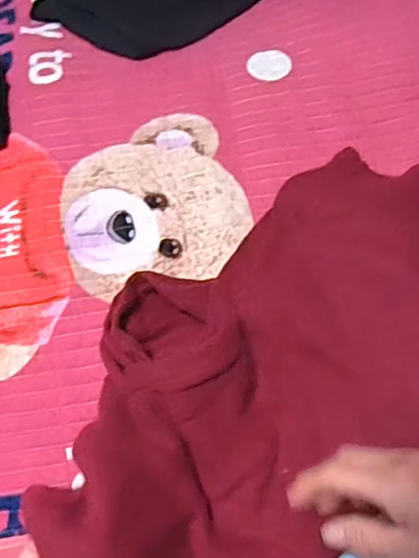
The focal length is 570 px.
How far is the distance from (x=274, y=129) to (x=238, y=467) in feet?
1.097

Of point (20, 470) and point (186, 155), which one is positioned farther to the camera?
point (186, 155)

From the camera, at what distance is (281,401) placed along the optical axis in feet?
1.431

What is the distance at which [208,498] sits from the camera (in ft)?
1.356

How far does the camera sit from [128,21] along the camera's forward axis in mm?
641

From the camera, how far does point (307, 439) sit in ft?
1.432

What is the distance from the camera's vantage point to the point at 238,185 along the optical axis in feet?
1.819

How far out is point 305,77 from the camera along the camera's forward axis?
23.52 inches

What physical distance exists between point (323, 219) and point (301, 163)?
11.0cm

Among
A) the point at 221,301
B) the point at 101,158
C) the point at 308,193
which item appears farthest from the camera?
the point at 101,158

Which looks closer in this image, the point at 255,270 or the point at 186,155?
the point at 255,270

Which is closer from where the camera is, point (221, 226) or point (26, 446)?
point (26, 446)

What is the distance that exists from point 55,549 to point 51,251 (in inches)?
10.64

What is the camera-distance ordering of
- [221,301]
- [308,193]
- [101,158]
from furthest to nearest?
[101,158] → [308,193] → [221,301]

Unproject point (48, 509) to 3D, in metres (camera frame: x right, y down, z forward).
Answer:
(-0.106, 0.152, 0.361)

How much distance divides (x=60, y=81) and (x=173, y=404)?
377mm

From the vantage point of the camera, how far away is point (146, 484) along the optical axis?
376mm

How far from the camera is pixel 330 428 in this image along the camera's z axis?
440mm

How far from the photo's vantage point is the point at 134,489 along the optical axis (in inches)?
14.42

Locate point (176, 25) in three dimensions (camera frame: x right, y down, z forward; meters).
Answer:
(-0.035, -0.271, 0.636)

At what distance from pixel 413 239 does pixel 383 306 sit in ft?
0.233

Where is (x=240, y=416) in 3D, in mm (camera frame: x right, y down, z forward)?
(23, 104, 420)

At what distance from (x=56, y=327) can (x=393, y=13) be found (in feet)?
1.594
